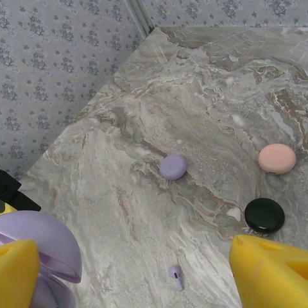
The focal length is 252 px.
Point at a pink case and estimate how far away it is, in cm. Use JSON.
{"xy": [277, 158], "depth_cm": 36.7}
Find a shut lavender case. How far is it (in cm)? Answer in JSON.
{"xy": [173, 167], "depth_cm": 44.8}
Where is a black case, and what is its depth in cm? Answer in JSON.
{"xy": [264, 215], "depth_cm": 33.3}
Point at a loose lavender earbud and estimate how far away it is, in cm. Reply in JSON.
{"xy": [175, 276], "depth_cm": 35.2}
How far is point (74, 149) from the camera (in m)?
0.652
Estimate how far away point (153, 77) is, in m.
0.657
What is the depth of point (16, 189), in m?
0.191
